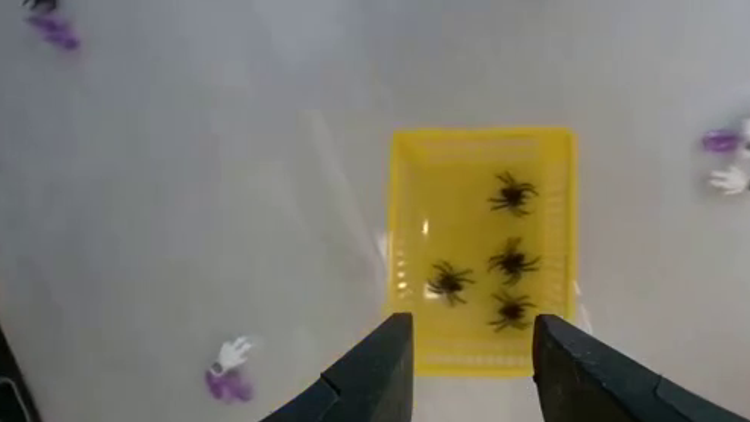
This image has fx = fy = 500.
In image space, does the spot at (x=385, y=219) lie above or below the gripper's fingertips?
Above
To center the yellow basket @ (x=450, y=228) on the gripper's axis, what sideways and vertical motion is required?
Left 0.1 in and down 1.9 in
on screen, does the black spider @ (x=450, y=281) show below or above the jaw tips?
Above
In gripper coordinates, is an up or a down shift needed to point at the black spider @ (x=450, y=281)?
Down
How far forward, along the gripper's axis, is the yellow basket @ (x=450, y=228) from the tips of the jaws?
Around 9.6 in
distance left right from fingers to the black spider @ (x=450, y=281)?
Left 0.1 in
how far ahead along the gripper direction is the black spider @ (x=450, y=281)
Around 9.1 in
